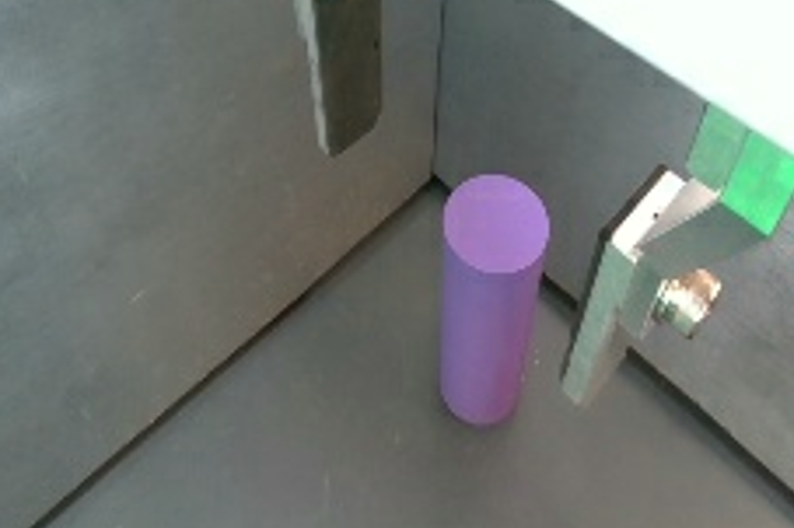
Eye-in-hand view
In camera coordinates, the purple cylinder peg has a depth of 25.9 cm.
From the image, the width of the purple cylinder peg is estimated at 4.4 cm.
